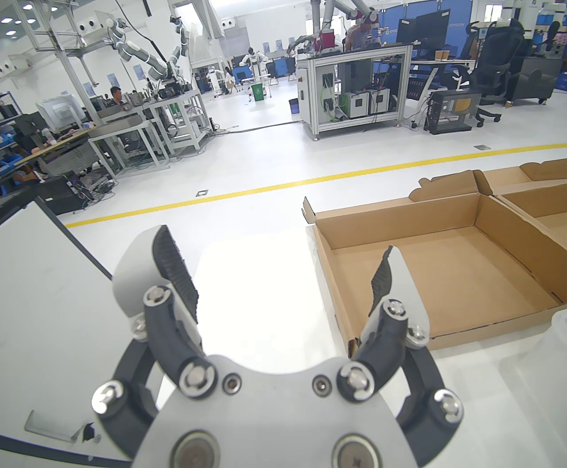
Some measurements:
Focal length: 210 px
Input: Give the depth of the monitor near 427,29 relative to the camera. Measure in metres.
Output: Depth: 2.139 metres.
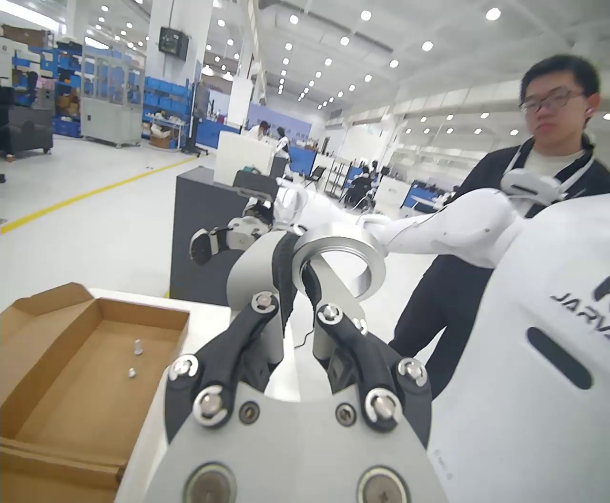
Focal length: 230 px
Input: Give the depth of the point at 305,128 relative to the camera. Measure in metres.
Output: Depth: 6.794 metres.
